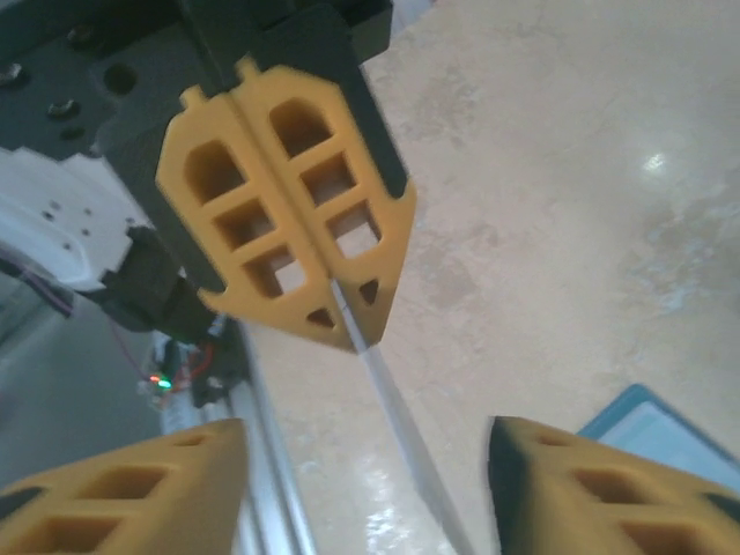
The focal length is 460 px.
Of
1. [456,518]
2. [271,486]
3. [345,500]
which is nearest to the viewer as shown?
[456,518]

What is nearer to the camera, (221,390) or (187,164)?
(187,164)

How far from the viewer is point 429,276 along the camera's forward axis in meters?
0.406

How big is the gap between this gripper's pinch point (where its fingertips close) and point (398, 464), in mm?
262

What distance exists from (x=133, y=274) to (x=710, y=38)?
543 mm

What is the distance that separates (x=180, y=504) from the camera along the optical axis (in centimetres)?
6.1

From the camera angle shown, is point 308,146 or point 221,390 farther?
point 221,390

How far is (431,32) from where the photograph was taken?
617 mm

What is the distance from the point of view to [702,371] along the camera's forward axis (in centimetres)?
26.7

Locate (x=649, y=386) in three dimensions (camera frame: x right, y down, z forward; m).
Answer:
(0.173, 0.069, 0.278)

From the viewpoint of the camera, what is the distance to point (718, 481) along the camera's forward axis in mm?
235

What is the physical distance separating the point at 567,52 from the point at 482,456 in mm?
405

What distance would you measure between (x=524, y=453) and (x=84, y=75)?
110 mm

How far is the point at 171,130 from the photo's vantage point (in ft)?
0.276

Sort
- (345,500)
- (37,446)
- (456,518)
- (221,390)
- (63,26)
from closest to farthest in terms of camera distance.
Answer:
1. (63,26)
2. (456,518)
3. (345,500)
4. (221,390)
5. (37,446)

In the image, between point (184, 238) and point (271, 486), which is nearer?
point (184, 238)

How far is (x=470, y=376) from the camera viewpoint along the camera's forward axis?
0.340 m

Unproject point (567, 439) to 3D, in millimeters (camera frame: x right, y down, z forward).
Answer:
(35, 29, 80)

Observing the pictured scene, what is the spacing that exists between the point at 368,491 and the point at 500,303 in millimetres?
174

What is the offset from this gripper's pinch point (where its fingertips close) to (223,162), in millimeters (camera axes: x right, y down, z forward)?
(-30, -57, 0)

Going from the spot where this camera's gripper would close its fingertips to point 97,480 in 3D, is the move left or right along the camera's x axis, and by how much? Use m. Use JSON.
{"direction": "left", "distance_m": 0.040}

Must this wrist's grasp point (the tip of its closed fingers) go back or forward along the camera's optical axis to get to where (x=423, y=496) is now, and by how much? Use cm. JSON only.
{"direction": "forward", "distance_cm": 21.6}

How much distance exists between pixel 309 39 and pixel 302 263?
1.70 inches

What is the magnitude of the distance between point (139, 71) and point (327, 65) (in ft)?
0.117

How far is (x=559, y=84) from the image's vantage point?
1.466 ft

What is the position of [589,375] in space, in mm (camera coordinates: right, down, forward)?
(146, 66, 298)

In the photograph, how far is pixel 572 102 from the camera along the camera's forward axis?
0.426m
